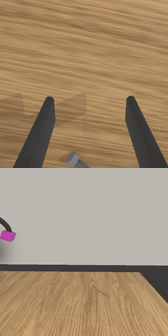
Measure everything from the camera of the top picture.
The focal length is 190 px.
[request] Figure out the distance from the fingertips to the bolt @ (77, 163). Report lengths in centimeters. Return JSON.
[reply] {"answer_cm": 9}
